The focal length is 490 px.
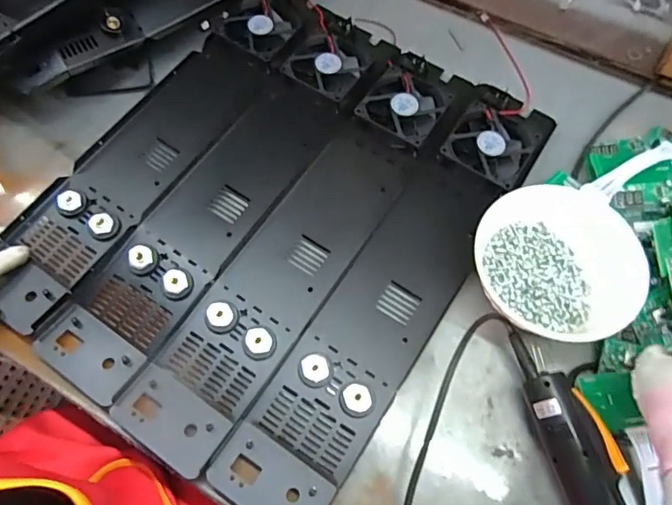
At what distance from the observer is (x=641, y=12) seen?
64.9 cm

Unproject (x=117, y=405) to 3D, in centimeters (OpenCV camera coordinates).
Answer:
(-18.8, 13.1, 40.7)

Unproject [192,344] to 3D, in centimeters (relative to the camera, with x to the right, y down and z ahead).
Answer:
(-13.1, 8.4, 43.9)

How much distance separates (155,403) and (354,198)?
0.274 meters

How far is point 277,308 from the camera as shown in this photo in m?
0.456

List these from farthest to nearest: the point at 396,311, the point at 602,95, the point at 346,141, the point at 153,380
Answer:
1. the point at 602,95
2. the point at 346,141
3. the point at 396,311
4. the point at 153,380

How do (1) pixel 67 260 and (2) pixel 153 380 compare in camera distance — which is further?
(1) pixel 67 260

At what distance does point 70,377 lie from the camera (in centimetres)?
42.0

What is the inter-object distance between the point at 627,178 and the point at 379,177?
238mm

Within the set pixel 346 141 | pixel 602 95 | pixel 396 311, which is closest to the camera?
pixel 396 311

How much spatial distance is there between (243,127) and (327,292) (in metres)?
0.210

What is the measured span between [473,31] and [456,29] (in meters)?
0.020

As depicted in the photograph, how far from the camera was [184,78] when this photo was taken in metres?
0.563

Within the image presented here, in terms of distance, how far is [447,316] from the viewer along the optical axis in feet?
1.534

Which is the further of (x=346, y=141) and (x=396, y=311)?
(x=346, y=141)

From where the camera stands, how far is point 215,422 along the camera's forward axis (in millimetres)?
410

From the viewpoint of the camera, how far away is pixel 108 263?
1.520 ft

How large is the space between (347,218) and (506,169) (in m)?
0.170

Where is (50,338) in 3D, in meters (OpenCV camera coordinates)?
(-0.262, 0.079, 0.433)

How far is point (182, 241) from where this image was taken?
1.562ft

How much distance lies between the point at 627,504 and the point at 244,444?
0.301m

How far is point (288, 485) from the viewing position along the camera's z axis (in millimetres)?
391

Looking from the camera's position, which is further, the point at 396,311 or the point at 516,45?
the point at 516,45
